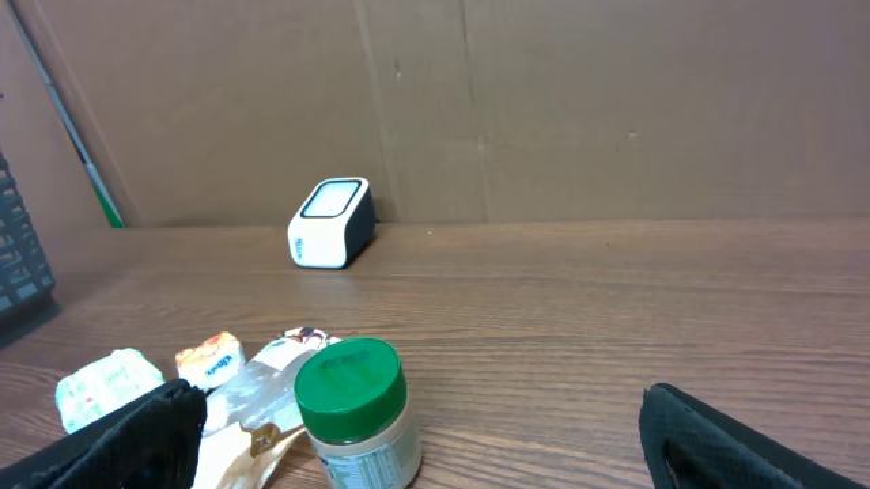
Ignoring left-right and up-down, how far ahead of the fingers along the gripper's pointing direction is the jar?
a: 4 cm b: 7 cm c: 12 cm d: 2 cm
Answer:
c
